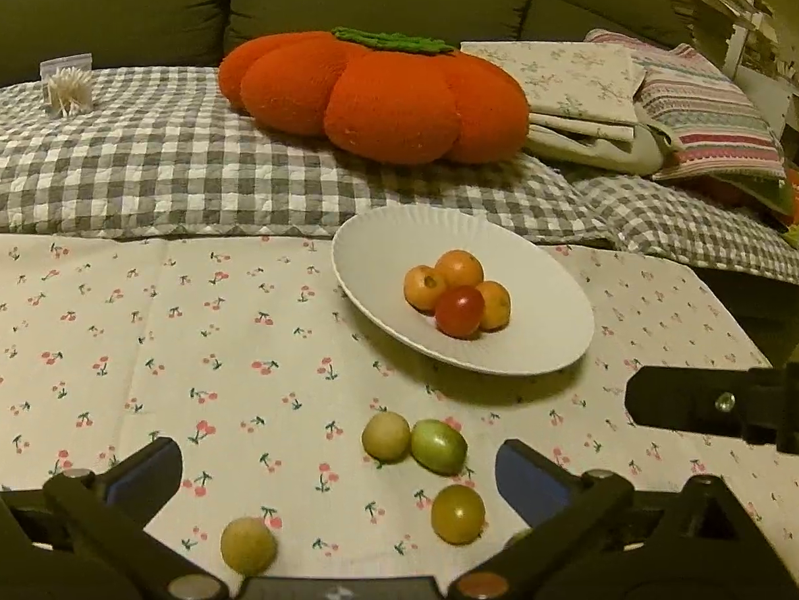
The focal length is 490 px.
Would a gripper entering from the right border of the photo reach the white ribbed plate at (547, 332) sooner than one entering from the left border? Answer in JSON.
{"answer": "yes"}
For someone being photographed and looking back at this camera, is the cream cherry-print cloth at (72, 350) on their left or right? Answer in JSON.
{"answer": "right"}
If the red tomato at (460, 308) were tagged 'large' and the orange pumpkin cushion at (423, 103) tagged 'small', would the tags be wrong? Answer in JSON.
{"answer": "yes"}
To look directly at the cream cherry-print cloth at (72, 350), should a person sharing the camera's viewpoint turn left or right? Answer in JSON.
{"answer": "left"}
